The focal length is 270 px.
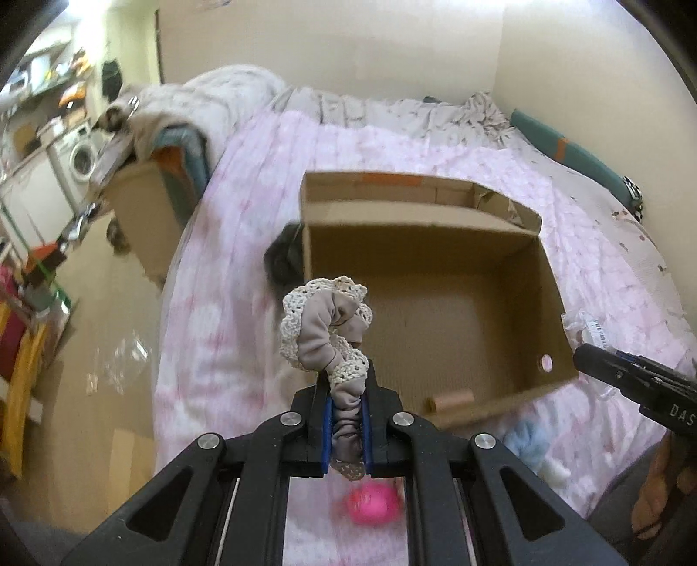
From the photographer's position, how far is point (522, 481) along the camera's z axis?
0.04m

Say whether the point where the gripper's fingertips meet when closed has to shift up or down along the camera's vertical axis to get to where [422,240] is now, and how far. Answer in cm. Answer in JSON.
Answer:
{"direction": "up", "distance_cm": 9.4}

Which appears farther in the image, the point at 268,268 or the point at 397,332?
the point at 268,268

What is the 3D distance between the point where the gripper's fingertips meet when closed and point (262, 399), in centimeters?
18.0

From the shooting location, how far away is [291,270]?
0.34 meters

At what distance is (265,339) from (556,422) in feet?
1.28

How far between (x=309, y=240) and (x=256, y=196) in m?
0.30

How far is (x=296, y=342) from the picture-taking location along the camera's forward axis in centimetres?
9.6

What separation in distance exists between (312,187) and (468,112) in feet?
4.64

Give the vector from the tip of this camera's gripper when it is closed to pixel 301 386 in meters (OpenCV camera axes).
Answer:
(-0.048, 0.063, 0.147)

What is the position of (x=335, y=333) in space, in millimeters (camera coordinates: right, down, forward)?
(-4, 15, 112)

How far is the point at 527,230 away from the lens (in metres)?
0.29

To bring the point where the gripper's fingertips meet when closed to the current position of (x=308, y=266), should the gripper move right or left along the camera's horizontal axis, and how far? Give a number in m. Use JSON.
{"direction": "left", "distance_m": 0.030}

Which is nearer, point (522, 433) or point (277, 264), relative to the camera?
point (522, 433)

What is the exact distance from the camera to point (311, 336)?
0.313 ft

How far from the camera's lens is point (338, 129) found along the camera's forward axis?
0.77 meters

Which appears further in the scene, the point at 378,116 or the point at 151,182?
the point at 378,116

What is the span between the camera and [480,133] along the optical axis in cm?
107.4

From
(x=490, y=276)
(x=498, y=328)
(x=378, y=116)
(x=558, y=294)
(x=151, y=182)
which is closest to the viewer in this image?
(x=558, y=294)

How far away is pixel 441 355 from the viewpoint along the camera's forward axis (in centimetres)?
30.2

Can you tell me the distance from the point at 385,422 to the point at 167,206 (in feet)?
2.72

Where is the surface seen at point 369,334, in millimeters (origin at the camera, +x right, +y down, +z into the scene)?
(27, 44, 307)

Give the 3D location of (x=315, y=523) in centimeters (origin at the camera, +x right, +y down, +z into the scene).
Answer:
(-2.8, 21.2, 18.4)

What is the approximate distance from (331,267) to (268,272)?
90 millimetres

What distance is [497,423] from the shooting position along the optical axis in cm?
24.7

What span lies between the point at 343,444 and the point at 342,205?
0.30 m

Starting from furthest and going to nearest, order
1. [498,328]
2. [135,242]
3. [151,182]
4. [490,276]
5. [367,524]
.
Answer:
[135,242]
[151,182]
[490,276]
[498,328]
[367,524]
